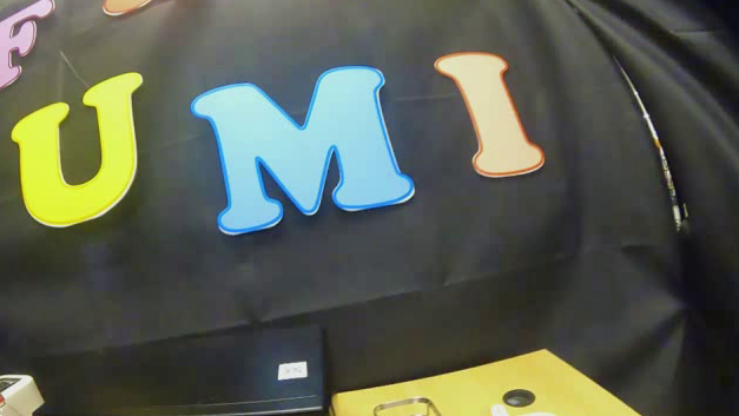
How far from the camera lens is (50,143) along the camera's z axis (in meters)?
0.54

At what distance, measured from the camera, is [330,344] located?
1.979ft

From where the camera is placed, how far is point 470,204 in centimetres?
66.1

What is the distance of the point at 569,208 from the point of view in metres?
0.69

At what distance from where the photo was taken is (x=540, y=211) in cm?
67.9

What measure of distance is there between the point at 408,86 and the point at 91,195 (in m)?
0.62

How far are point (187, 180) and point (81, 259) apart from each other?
27.1 cm

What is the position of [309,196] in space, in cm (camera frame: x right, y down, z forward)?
(-9.8, -2.3, 62.0)

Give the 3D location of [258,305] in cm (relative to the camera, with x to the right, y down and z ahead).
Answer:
(-18.4, 18.5, 59.3)

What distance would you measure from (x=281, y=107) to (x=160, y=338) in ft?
1.70

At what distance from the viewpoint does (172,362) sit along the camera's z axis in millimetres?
368

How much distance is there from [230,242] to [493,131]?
1.739 feet

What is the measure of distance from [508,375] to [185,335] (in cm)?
58.6

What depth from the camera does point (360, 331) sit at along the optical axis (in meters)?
0.61

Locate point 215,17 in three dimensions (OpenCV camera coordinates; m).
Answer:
(-0.262, -0.459, 0.636)

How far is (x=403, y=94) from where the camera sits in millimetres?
667

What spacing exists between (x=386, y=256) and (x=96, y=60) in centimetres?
72.6

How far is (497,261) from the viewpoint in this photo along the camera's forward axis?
2.159 feet
